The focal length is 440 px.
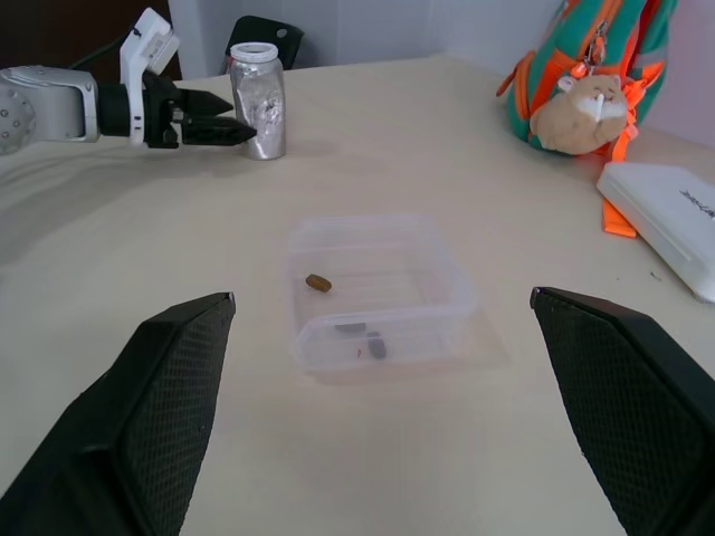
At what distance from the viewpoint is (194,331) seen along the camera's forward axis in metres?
0.078

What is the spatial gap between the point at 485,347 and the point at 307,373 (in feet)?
0.383

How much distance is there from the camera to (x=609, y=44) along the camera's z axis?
1.621 ft

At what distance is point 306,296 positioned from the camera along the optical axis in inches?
12.43

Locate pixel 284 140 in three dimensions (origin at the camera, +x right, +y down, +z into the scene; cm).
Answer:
(-7.7, -14.0, 49.8)

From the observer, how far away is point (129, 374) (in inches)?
2.52

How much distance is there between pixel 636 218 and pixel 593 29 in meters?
0.228

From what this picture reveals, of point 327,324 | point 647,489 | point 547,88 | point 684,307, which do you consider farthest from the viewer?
point 547,88

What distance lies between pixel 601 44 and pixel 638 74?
0.111 metres

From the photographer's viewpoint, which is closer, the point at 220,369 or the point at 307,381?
the point at 220,369

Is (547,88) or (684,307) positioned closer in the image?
(684,307)

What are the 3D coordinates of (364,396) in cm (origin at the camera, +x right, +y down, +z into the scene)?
(0.7, 7.6, 25.4)

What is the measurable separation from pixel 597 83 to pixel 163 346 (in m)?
0.536

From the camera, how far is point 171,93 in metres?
0.409

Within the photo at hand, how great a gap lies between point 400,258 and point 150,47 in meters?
0.289

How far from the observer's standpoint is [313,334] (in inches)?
9.50

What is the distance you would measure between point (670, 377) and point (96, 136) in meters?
0.454

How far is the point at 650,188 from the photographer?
0.434 metres

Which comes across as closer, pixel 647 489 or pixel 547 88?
pixel 647 489

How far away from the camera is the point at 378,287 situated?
328 millimetres

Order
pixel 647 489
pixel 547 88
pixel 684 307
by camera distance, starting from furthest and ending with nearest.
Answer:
pixel 547 88, pixel 684 307, pixel 647 489

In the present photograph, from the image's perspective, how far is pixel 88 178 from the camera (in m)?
0.431

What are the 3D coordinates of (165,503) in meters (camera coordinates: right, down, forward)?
(-0.028, 0.036, 0.066)
